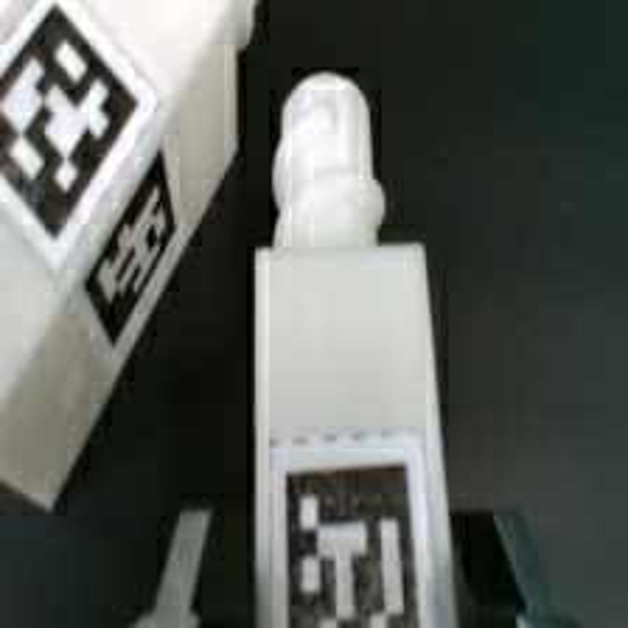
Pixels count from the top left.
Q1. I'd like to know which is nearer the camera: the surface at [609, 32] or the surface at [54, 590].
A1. The surface at [54, 590]

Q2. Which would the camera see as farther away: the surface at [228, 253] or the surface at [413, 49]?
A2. The surface at [413, 49]

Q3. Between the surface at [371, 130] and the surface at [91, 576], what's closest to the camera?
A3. The surface at [91, 576]

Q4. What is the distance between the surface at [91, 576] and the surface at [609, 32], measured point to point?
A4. About 0.174 metres

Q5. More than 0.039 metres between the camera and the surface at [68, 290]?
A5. Yes

